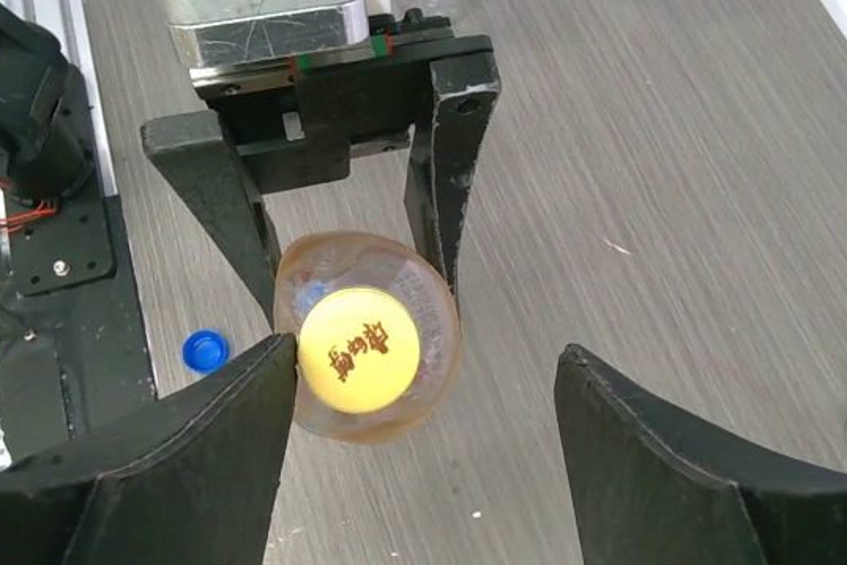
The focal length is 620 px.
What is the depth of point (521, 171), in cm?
52.7
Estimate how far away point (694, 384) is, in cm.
47.4
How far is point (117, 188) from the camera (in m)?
0.490
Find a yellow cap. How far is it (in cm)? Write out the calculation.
Position in the image: (360, 347)
Edge pixels: (359, 288), (359, 412)
Size in the image = 412 - 288 = 124 px
Actual size: about 3.0 cm
Depth = focal length * actual size / size in the image = 620 * 3.0 / 124 = 15.0 cm
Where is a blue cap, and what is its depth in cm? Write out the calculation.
Position in the image: (205, 349)
Edge pixels: (190, 367), (220, 336)
Size in the image = sqrt((220 - 190)^2 + (367 - 336)^2) = 43 px
Actual size: about 3.0 cm
Depth = focal length * actual size / size in the image = 620 * 3.0 / 43 = 43.3 cm
